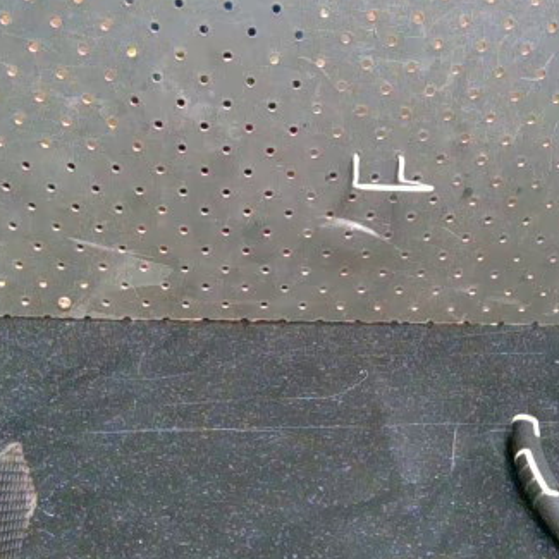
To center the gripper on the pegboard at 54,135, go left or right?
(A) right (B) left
B

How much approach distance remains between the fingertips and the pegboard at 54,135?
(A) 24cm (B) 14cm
A

